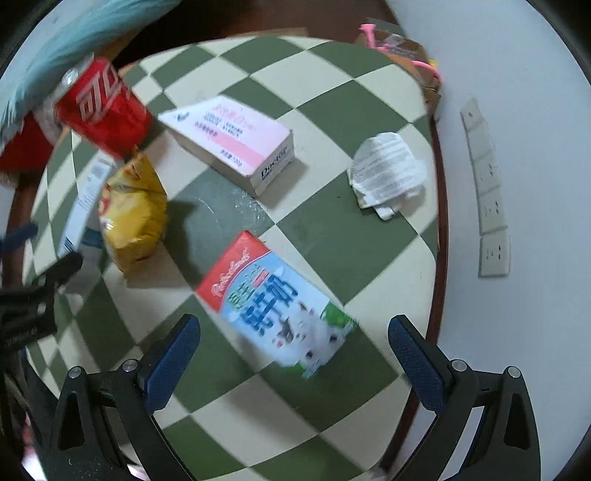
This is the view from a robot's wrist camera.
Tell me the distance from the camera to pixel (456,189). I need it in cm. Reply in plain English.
In camera coordinates, pixel (456,189) has a depth of 45.2 cm.

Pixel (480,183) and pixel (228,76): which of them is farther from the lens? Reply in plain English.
Out of pixel (480,183) and pixel (228,76), the one further from the camera is pixel (480,183).

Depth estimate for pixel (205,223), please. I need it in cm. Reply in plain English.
The camera's distance to pixel (205,223) comes out to 16.8 cm.

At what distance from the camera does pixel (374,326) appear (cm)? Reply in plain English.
Pixel (374,326) lies at roughly 15.6 cm from the camera.

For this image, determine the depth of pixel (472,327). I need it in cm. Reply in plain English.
In camera coordinates, pixel (472,327) has a depth of 33.9 cm.

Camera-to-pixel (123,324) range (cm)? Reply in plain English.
The camera's distance to pixel (123,324) comes out to 16.0 cm.

